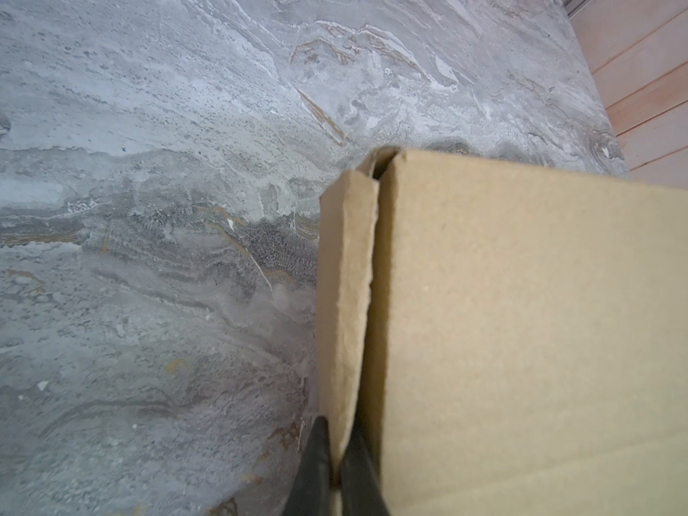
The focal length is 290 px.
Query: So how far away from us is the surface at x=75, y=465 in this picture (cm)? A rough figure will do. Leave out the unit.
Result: 12
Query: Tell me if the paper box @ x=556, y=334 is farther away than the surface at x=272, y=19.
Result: no
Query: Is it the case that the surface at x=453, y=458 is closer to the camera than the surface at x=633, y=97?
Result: yes
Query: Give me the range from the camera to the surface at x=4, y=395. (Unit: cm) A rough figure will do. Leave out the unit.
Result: 12
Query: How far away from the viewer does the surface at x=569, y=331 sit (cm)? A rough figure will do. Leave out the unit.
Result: 10
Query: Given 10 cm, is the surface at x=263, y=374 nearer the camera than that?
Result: no
